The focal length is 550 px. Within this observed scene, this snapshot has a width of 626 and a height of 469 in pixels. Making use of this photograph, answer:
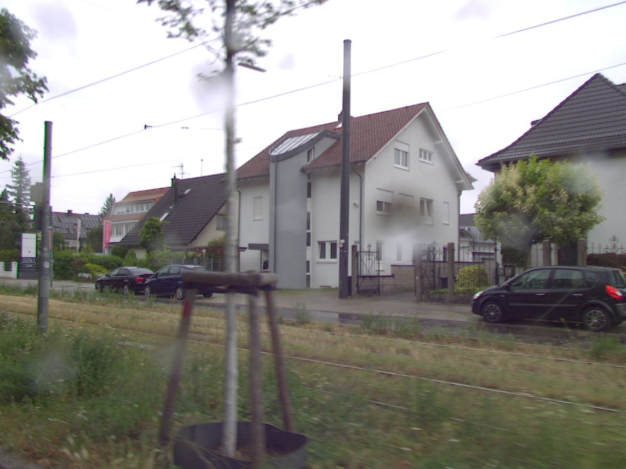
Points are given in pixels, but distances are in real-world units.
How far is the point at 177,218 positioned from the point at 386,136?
66.6 feet

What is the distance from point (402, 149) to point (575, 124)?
992 cm

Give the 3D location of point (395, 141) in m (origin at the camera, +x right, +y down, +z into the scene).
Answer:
(4.90, -5.36, 32.50)

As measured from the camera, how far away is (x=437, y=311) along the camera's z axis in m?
18.6

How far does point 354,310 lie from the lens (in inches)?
771

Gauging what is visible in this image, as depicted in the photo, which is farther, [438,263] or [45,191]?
[438,263]

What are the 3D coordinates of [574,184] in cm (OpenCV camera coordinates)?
(942, -173, 1972)

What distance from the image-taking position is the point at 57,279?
145 ft

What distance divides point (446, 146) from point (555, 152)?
1082 cm

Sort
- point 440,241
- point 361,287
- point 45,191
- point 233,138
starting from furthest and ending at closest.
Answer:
point 440,241 → point 361,287 → point 45,191 → point 233,138

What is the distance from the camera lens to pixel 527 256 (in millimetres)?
25792

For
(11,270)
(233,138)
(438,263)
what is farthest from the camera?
(11,270)

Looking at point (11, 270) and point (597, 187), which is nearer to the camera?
point (597, 187)

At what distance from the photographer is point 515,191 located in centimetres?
2095

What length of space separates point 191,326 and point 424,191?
2488 cm

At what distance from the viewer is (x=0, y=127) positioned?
33.1ft

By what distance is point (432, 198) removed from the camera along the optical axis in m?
35.7

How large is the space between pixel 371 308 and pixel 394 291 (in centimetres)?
658

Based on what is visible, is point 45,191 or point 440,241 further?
point 440,241

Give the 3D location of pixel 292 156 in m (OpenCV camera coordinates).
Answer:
(-1.19, -4.40, 31.93)

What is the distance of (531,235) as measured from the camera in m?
21.1

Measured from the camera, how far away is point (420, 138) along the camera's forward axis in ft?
115

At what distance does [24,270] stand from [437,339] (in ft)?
160
